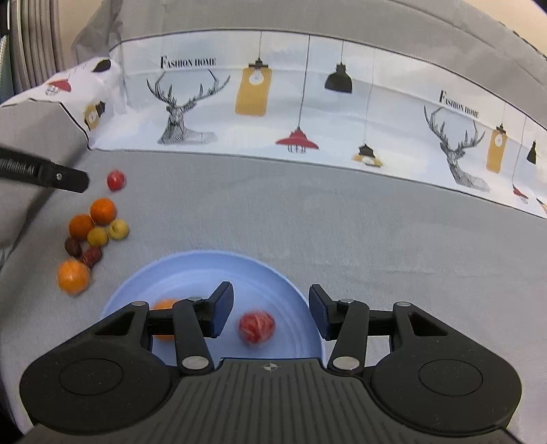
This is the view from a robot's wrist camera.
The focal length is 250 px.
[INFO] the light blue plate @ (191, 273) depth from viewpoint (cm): 25.4
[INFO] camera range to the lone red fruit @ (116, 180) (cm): 34.5
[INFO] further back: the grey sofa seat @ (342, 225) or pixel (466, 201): pixel (466, 201)
